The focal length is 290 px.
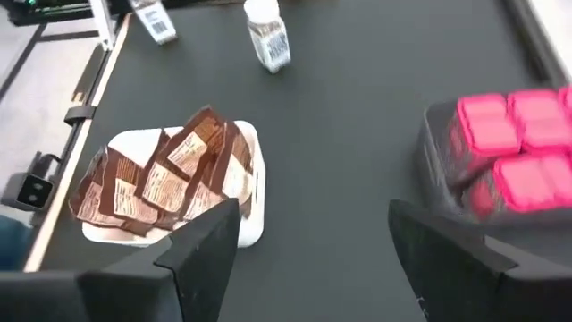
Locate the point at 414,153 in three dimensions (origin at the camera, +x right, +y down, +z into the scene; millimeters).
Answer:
(170, -12, 386)

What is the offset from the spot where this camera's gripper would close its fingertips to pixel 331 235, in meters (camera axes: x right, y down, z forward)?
(0.043, 0.071, 0.245)

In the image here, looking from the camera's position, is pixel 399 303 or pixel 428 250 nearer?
pixel 428 250

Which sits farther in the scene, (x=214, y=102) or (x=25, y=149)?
(x=25, y=149)

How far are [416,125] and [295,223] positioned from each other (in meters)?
0.217

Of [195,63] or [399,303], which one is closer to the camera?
[399,303]

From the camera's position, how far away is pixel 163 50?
0.551 m

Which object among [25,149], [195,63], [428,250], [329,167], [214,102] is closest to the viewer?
[428,250]

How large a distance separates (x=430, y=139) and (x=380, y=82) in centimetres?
17.0

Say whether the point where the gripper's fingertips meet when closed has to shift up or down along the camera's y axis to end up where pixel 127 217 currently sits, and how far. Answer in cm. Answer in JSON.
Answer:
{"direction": "down", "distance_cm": 3.9}

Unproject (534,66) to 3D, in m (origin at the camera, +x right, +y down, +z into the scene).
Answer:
(0.359, -0.139, 0.416)

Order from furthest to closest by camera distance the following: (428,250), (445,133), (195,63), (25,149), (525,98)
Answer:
(25,149) > (195,63) > (445,133) > (525,98) > (428,250)

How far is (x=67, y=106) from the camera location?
1754 mm

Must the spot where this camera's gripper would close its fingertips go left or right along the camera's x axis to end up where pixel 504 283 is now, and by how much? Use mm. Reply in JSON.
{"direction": "right", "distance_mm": 32}

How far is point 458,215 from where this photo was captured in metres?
0.275

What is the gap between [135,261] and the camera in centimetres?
6.0

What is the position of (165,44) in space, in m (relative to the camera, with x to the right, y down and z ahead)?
(-0.236, -0.230, 0.558)

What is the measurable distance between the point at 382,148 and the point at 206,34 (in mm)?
397

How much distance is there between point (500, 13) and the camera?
1.543 feet

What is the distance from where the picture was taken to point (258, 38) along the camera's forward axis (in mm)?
423

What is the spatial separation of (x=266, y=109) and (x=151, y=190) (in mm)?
219

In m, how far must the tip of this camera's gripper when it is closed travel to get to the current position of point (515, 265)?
0.061

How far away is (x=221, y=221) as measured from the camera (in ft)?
0.277

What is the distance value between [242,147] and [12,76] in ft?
8.348

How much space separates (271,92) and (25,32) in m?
2.779

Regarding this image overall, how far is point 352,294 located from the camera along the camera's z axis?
1.058 ft

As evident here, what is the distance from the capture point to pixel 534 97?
301mm
